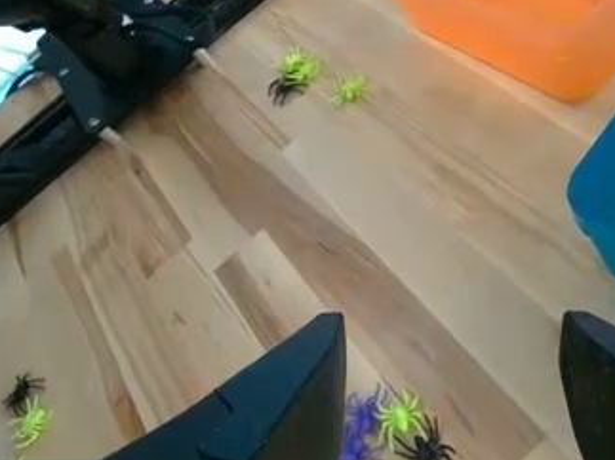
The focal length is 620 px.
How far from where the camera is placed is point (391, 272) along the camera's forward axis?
1.203 ft

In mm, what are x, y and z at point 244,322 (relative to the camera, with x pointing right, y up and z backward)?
(-38, -59, -402)

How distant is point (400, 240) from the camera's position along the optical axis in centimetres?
37.4

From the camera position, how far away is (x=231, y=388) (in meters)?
0.08

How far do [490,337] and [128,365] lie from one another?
0.25 meters

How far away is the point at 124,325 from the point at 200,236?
0.08m

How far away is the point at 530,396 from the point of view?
0.952 feet

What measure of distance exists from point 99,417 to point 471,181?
0.28m

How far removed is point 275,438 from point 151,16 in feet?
1.87

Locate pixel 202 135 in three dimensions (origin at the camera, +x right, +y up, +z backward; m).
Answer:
(-0.083, 0.077, -0.524)

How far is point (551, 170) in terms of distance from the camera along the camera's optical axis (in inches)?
13.61

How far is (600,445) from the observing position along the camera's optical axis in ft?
0.27

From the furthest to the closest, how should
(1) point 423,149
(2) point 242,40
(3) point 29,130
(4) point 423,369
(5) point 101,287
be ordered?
(3) point 29,130 → (2) point 242,40 → (5) point 101,287 → (1) point 423,149 → (4) point 423,369

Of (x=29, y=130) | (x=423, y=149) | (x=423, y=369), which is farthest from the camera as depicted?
(x=29, y=130)

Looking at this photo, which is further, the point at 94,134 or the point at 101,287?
the point at 94,134

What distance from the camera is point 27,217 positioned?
58.6cm

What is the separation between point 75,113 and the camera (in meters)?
0.60

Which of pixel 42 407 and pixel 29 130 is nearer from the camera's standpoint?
pixel 42 407

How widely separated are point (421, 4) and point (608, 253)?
0.23 m

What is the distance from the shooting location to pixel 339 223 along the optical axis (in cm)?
40.5

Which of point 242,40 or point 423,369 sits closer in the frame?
point 423,369

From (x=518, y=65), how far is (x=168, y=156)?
0.29m

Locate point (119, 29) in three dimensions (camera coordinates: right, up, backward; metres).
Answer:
(-0.157, 0.171, -0.555)
